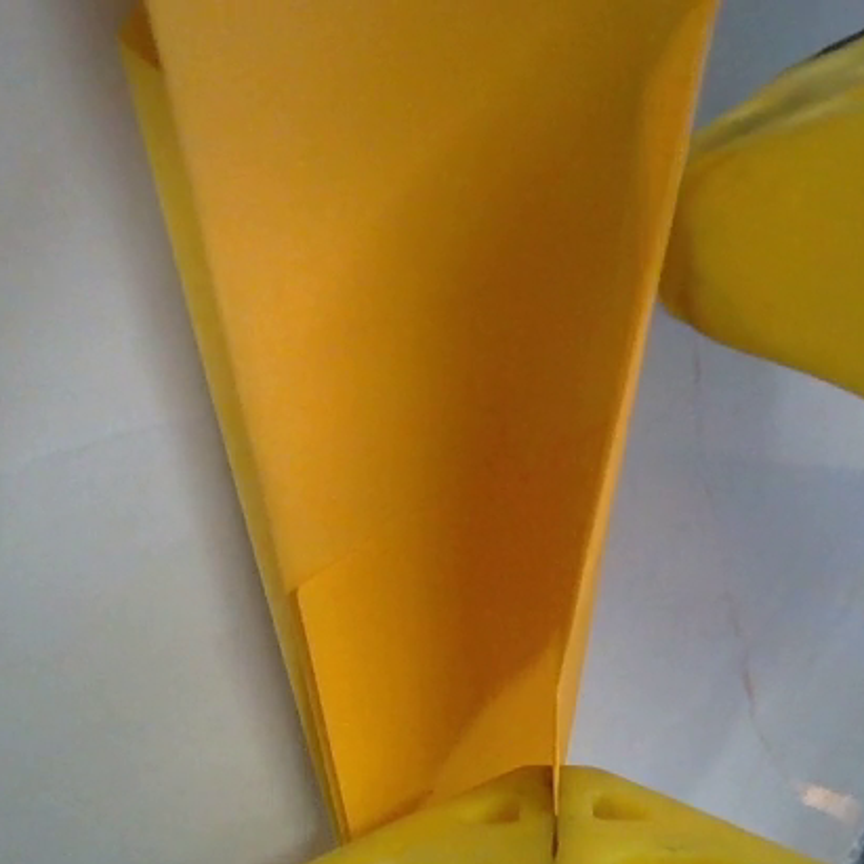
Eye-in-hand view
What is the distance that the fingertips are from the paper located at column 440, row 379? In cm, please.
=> about 5.1 centimetres
